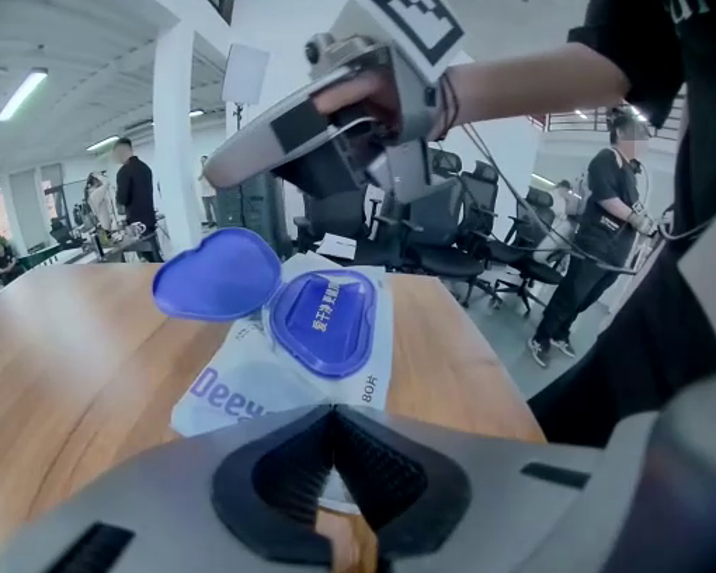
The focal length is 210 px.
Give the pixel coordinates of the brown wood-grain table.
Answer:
(31,374)

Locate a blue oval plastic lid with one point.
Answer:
(215, 271)

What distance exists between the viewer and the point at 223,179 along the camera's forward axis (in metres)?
0.096

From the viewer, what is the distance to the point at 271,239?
1.837 metres

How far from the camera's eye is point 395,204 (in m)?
1.799

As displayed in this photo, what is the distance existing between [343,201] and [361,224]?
23.5 centimetres

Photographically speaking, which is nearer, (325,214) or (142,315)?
(142,315)

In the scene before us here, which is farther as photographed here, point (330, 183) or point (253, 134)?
point (330, 183)

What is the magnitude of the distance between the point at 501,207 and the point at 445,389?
3.257 metres

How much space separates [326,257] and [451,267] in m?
0.812

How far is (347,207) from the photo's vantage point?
63.26 inches

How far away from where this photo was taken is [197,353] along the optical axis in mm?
134

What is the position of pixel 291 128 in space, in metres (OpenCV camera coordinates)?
(-0.032, -0.083, 0.093)

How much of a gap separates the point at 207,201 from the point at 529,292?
5792mm

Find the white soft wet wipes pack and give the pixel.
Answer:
[298, 392]

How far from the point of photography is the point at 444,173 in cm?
158.0

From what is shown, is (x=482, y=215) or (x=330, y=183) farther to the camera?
(x=482, y=215)

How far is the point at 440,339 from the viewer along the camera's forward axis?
0.189 m

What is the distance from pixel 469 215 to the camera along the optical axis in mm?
1813

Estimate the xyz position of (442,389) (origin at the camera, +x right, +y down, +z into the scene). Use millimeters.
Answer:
(63, 73, 140)
